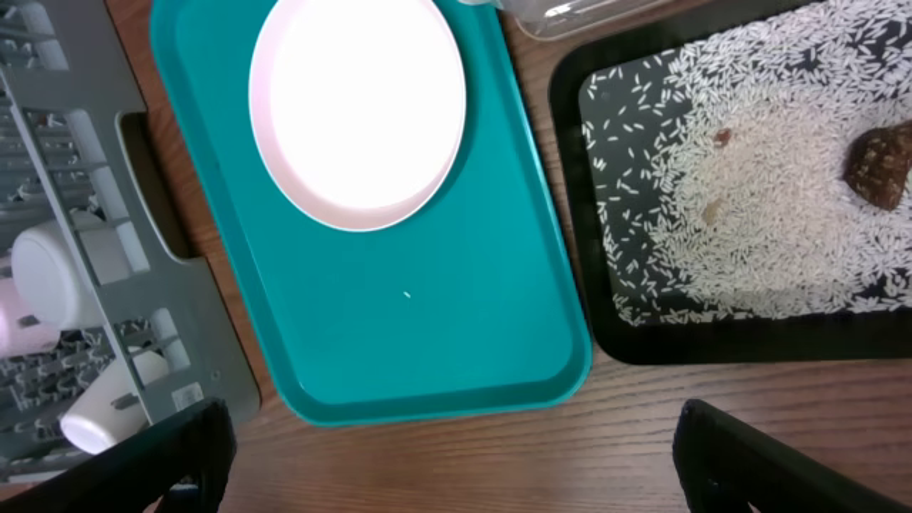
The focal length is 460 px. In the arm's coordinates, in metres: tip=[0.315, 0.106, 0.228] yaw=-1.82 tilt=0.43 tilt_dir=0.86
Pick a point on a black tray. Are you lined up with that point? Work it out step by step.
Black tray: pixel (847, 335)
Going straight down, the gripper lands at: (588, 230)
Offset right in the image ~ 0.144 m
Offset up in the image ~ -0.048 m
Image right, in the arm's axes = (cos(yaw), sin(yaw)) = (cos(-1.82), sin(-1.82)) = (-0.247, -0.969)
Image up, in the arm's axes = (-sin(yaw), cos(yaw)) = (0.969, -0.247)
Move = offset right * image right + offset up * image up = 0.144 * (-0.247, -0.969) + (-0.048) * (0.969, -0.247) = (-0.082, -0.128) m
Target = tip + move = (0.315, 0.106) + (-0.082, -0.128) = (0.233, -0.022) m
Length of the move = sqrt((-0.082)**2 + (-0.128)**2) = 0.152 m
Lined up (within 0.02 m)? 0.152 >= 0.02, so no
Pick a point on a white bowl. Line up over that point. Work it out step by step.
White bowl: pixel (356, 69)
Going straight down, the gripper lands at: (588, 230)
Offset right in the image ~ -0.174 m
Offset up in the image ~ 0.107 m
Image right, in the arm's axes = (cos(yaw), sin(yaw)) = (cos(-1.82), sin(-1.82)) = (-0.247, -0.969)
Image up, in the arm's axes = (-sin(yaw), cos(yaw)) = (0.969, -0.247)
Move = offset right * image right + offset up * image up = -0.174 * (-0.247, -0.969) + 0.107 * (0.969, -0.247) = (0.147, 0.142) m
Target = tip + move = (0.315, 0.106) + (0.147, 0.142) = (0.462, 0.248) m
Length of the move = sqrt(0.147**2 + 0.142**2) = 0.204 m
Lined up before the move (within 0.02 m)? 0.204 >= 0.02, so no
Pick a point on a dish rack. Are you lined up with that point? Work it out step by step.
Dish rack: pixel (77, 166)
Going straight down, the gripper lands at: (588, 230)
Offset right in the image ~ -0.402 m
Offset up in the image ~ 0.036 m
Image right, in the arm's axes = (cos(yaw), sin(yaw)) = (cos(-1.82), sin(-1.82)) = (-0.247, -0.969)
Image up, in the arm's axes = (-sin(yaw), cos(yaw)) = (0.969, -0.247)
Move = offset right * image right + offset up * image up = -0.402 * (-0.247, -0.969) + 0.036 * (0.969, -0.247) = (0.134, 0.381) m
Target = tip + move = (0.315, 0.106) + (0.134, 0.381) = (0.449, 0.487) m
Length of the move = sqrt(0.134**2 + 0.381**2) = 0.404 m
Lined up (within 0.02 m)? 0.404 >= 0.02, so no
